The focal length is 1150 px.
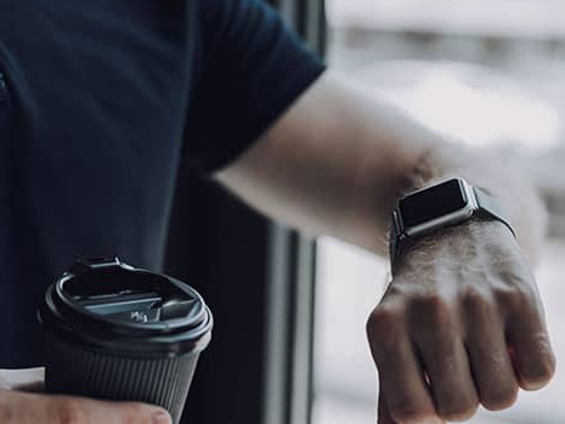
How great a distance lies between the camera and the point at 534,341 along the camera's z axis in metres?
0.75

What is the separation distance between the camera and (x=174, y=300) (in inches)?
27.5

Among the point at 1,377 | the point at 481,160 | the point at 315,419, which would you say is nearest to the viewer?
the point at 1,377

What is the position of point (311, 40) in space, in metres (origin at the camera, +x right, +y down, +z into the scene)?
(0.04, -0.21, 1.39)

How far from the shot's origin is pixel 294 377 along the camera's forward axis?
143cm

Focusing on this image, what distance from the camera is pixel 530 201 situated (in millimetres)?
1074

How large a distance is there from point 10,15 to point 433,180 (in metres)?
0.41

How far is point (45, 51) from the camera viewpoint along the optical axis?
3.39ft

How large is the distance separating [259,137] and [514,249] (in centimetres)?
36

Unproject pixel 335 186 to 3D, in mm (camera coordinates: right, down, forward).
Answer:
(52, -25, 1121)

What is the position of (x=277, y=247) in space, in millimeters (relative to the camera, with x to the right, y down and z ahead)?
(-6, 42, 1391)

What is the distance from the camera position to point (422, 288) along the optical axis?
79cm

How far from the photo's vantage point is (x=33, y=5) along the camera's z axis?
105cm

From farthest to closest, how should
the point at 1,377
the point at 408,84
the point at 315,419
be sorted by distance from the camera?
the point at 408,84 → the point at 315,419 → the point at 1,377

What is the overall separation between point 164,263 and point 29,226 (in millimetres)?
435

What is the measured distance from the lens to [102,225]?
102cm

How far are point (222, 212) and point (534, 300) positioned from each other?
2.24ft

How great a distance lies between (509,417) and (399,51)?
83 cm

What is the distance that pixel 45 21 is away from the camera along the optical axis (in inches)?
41.3

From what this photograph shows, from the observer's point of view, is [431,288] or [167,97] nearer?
[431,288]

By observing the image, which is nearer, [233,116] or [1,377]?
[1,377]

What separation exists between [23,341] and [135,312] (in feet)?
1.09

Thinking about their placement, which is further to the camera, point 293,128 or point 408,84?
point 408,84
